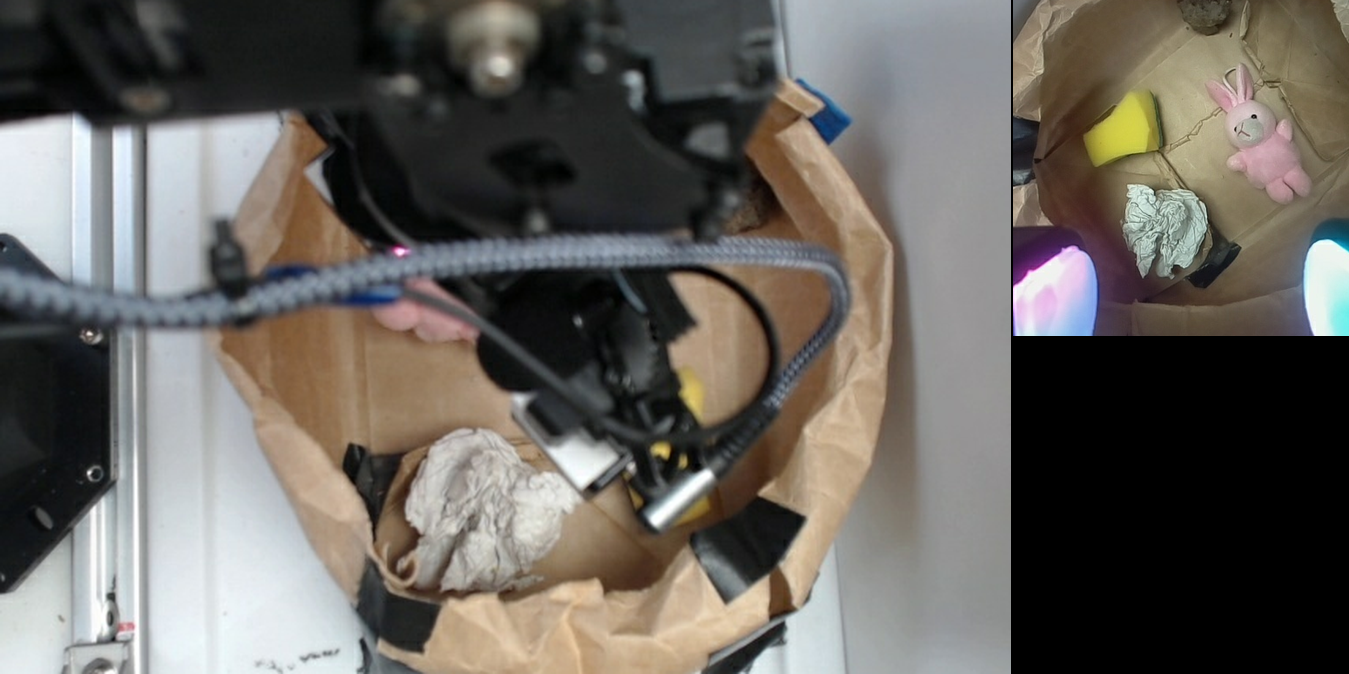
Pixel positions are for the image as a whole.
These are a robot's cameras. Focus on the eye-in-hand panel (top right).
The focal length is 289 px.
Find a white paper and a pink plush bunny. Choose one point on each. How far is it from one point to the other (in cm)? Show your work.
White paper: pixel (1163, 228), depth ≈ 20.3 cm
Pink plush bunny: pixel (1261, 144), depth ≈ 20.4 cm
Difference in the image plane ≈ 9.1 cm
Depth difference = 20.4 - 20.3 = 0.1 cm
Straight-line distance = √(difference in the image plane² + depth difference²) = √(9.1² + 0.1²) = 9.1 cm
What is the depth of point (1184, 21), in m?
0.239
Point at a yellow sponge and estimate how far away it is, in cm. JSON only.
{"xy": [1124, 127], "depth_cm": 20.8}
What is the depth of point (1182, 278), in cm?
23.0
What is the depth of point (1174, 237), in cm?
20.2
